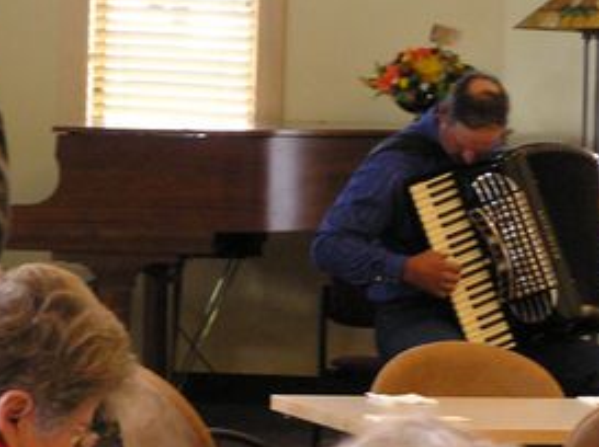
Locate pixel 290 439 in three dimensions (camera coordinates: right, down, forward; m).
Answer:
(-0.04, 0.86, 13.22)

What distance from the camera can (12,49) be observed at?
15214 millimetres

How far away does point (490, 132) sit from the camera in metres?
9.29

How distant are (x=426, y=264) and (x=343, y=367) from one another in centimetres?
348

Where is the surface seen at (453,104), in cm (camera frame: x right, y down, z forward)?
(43, -33, 928)

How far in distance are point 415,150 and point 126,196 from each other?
362 centimetres

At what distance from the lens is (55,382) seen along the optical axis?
3.53 metres

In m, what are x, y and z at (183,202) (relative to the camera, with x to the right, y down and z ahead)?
(-0.45, -0.08, 13.02)

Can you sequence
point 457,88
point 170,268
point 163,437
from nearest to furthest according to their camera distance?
point 163,437
point 457,88
point 170,268

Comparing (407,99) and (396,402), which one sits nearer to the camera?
(396,402)

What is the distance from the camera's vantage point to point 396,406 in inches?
305

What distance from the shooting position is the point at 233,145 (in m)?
13.1

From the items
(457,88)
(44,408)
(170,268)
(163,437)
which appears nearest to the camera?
(44,408)

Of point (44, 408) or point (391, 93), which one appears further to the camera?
point (391, 93)

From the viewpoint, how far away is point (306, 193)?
13185 mm

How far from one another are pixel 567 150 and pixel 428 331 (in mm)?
662

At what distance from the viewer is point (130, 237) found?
42.5ft

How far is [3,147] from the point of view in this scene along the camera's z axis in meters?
5.65

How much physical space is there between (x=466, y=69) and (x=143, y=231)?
1890mm

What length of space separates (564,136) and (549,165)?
16.9 ft

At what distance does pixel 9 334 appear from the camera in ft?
11.5

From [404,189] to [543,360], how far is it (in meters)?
0.64

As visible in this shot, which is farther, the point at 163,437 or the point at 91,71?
the point at 91,71
